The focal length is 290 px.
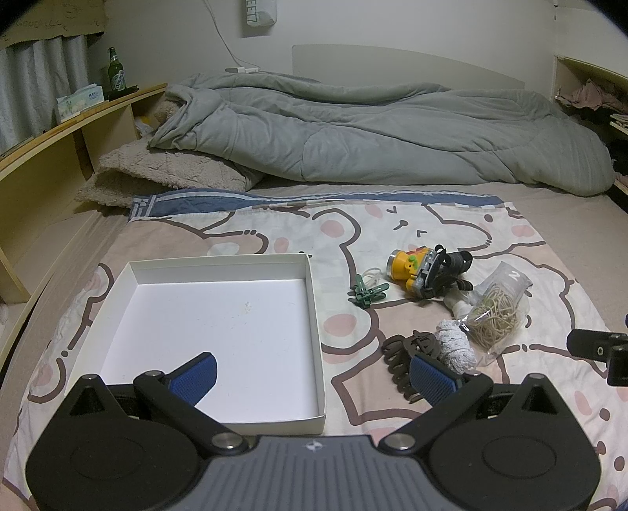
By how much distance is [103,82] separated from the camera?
0.779 meters

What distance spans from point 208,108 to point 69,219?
52.4 cm

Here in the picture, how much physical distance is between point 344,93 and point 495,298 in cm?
86.7

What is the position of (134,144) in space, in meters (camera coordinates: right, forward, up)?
(-0.476, 0.605, 0.378)

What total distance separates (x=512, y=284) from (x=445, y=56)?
1144 millimetres

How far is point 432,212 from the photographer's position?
593mm

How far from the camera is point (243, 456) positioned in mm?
56

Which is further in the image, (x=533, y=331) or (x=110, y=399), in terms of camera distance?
(x=533, y=331)

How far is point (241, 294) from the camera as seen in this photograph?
452 mm

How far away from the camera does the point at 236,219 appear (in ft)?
1.969

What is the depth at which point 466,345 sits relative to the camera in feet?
1.054

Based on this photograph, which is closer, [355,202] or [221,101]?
[355,202]

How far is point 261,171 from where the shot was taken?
73.8cm

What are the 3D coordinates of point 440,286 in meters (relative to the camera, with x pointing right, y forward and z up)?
(0.193, 0.418, 0.001)

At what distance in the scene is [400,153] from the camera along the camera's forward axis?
0.729 meters

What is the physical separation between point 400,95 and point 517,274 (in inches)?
33.55

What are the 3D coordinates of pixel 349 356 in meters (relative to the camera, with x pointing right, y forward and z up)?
(0.045, 0.364, -0.088)

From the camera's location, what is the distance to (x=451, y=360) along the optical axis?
1.043 ft

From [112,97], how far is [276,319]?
102.2cm

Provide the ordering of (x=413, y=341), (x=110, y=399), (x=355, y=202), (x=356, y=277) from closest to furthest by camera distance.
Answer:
(x=110, y=399)
(x=413, y=341)
(x=356, y=277)
(x=355, y=202)

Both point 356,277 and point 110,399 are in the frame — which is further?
point 356,277

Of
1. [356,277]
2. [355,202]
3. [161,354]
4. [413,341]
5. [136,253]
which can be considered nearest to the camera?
[413,341]

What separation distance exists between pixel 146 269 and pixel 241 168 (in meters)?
0.416
